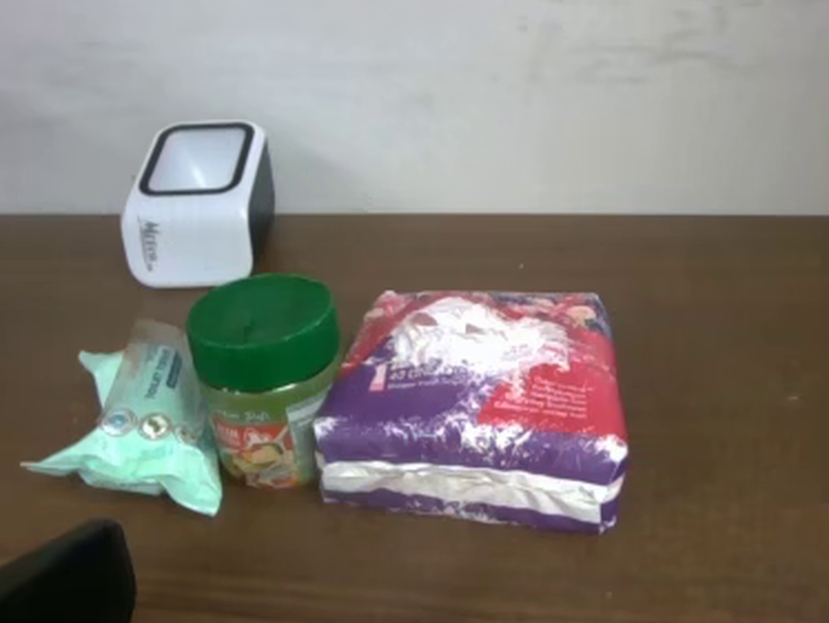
- 4 cm: is the green lid at (262,329) wider than that?
- Yes.
- What's the distance from my viewpoint to the green lid at (262,329)?
- 31.0 cm.
